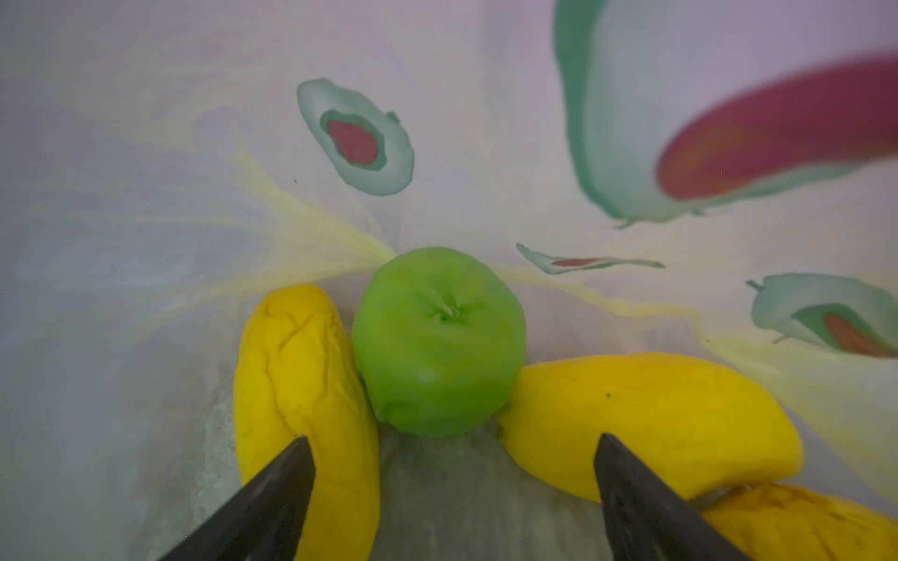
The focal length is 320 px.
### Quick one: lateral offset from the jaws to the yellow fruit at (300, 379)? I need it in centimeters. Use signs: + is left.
+5.8

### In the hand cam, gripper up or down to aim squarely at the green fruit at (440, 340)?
up

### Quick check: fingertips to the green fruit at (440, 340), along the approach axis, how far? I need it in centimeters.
3.2

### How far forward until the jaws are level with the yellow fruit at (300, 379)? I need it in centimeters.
3.2

